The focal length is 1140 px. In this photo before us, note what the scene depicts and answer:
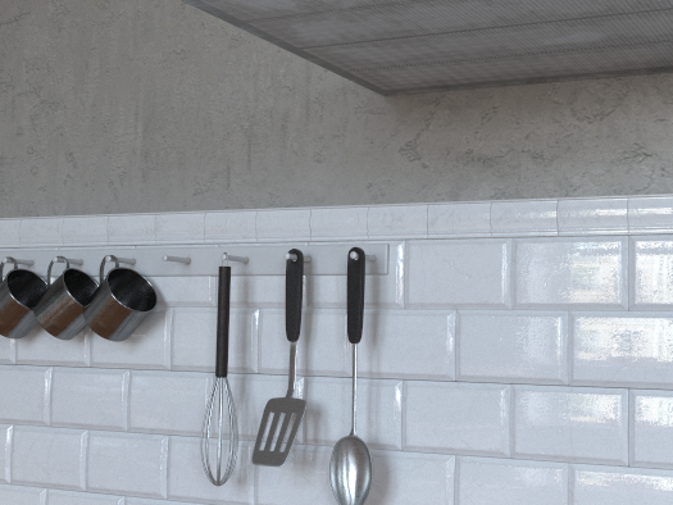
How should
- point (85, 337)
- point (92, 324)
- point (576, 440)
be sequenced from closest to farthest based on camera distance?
point (576, 440) → point (92, 324) → point (85, 337)

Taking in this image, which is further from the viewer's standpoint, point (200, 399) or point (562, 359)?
point (200, 399)

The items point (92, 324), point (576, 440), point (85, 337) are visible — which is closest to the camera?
point (576, 440)

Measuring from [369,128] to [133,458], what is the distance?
0.77 metres

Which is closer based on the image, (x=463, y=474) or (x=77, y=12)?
(x=463, y=474)

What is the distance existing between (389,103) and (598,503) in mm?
771

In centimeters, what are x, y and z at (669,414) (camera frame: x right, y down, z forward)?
(50, 25, 171)

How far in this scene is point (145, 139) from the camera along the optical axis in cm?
226

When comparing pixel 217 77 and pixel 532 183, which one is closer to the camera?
pixel 532 183

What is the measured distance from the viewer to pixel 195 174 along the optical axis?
86.6 inches

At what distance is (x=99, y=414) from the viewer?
7.24ft

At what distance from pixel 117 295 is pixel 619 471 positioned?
990 millimetres

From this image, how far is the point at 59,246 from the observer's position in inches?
90.2

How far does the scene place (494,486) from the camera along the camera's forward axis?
183cm

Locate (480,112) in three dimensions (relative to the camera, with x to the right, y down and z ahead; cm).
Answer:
(25, -24, 194)

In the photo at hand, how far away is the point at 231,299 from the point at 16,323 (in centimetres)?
45

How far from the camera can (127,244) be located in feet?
7.25

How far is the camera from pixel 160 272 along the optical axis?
2.16 m

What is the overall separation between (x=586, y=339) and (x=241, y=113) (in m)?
0.80

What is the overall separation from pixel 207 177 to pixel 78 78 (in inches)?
15.5

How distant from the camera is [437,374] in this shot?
6.21 feet

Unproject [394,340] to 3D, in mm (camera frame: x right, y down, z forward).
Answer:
(98, 149, 1931)

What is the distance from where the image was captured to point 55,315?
7.03 ft
